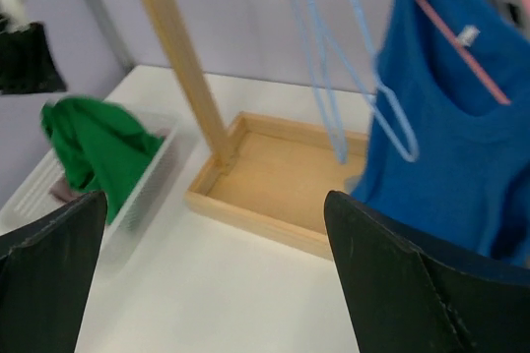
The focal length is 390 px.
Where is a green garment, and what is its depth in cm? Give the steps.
Pixel: (103, 149)
Edges: (66, 179), (120, 107)
Apparent size = √((120 − 66)² + (179 − 107)²) = 90 px
Physical size ≈ 17.1 cm
Depth = focal length × physical size / apparent size = 390 × 17.1 / 90 = 74.1 cm
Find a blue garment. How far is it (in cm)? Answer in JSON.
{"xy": [463, 194], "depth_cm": 40.9}
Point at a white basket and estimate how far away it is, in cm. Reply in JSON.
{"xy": [32, 202], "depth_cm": 77.6}
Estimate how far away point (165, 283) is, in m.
0.662
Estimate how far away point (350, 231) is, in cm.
12.3
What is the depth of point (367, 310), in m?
0.109
